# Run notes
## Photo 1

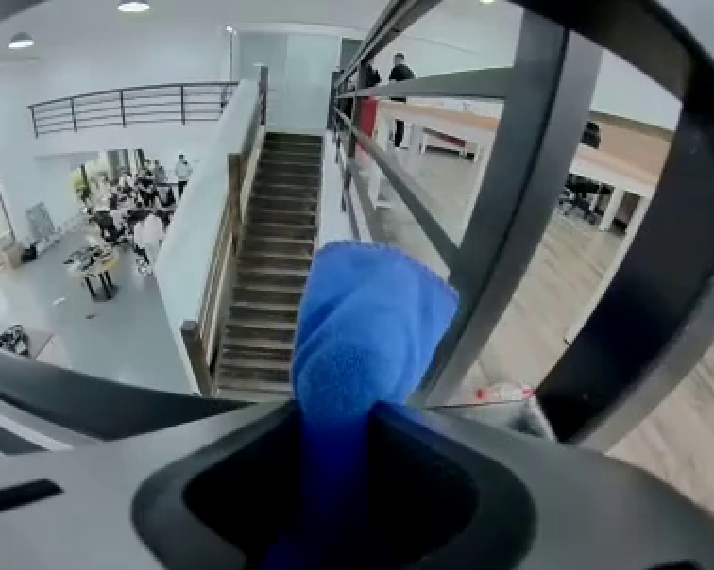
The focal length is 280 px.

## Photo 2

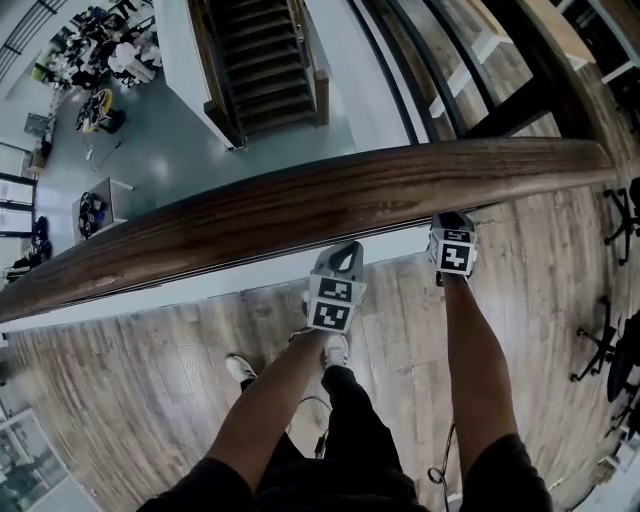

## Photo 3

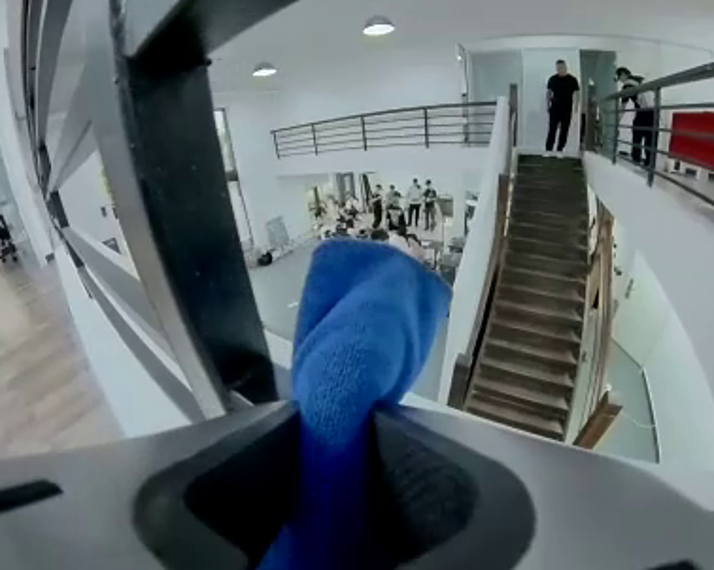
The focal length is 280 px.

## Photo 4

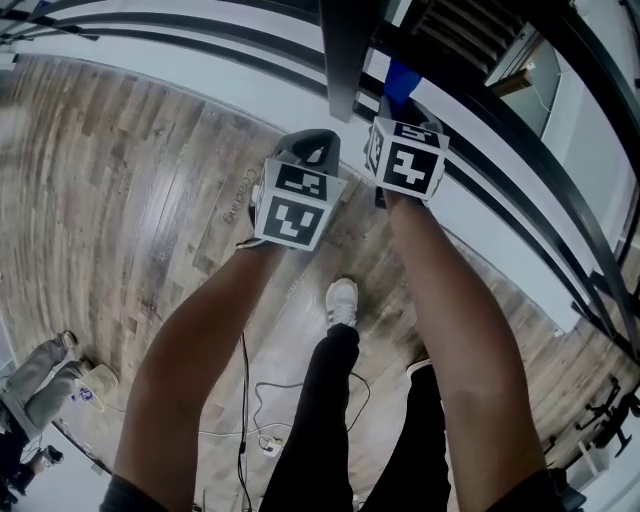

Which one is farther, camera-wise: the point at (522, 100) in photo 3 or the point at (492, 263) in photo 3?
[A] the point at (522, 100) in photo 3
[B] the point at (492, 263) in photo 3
[A] the point at (522, 100) in photo 3
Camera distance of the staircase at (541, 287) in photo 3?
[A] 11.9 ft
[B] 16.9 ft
[A] 11.9 ft
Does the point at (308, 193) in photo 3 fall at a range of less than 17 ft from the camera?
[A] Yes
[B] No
[B] No
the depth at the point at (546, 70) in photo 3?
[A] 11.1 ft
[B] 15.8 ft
[B] 15.8 ft
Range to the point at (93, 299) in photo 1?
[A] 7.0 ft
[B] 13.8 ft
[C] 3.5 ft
[B] 13.8 ft
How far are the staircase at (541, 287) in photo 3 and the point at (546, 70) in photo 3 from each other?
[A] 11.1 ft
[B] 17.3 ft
[B] 17.3 ft
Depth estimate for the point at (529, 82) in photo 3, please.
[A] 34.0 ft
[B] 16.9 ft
[B] 16.9 ft
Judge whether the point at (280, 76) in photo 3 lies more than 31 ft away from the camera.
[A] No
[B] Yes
[A] No
